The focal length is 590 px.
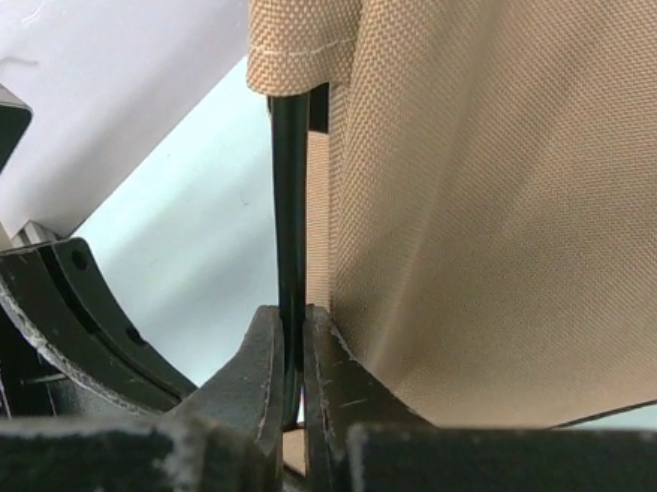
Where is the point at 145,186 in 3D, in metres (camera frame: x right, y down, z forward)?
(-0.165, -0.054, 0.522)

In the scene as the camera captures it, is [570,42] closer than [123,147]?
Yes

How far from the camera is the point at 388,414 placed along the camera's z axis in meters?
0.080

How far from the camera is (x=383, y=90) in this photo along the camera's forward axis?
0.356 ft

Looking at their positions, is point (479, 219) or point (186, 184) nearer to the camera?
point (479, 219)

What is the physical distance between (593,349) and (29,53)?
0.486 metres

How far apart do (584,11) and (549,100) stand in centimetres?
2.0

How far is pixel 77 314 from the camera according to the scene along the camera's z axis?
0.181 meters

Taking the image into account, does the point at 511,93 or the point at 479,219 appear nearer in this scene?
the point at 511,93

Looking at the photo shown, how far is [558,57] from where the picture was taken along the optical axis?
0.427 feet

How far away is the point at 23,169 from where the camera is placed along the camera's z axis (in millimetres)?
542

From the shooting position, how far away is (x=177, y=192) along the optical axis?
0.502m

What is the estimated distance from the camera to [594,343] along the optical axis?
0.188m

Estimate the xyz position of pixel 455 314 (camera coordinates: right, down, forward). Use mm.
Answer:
(37, 20, 173)

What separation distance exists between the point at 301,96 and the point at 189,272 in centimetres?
37.5

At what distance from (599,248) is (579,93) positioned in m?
0.048

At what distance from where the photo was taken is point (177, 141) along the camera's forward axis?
529 millimetres
